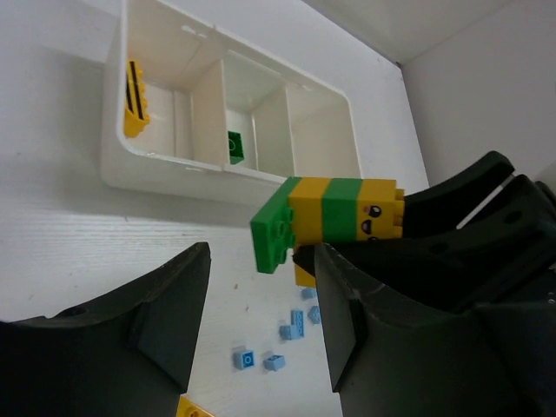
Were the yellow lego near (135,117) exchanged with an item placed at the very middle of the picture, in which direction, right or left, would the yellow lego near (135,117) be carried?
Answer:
Right
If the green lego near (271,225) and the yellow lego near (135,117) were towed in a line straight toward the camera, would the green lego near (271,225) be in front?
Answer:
Yes
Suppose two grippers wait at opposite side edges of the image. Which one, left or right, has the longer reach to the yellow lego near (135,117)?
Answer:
Right
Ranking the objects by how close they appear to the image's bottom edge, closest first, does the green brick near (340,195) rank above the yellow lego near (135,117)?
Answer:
Yes
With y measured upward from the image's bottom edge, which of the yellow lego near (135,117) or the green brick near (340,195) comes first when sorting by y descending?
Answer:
The yellow lego
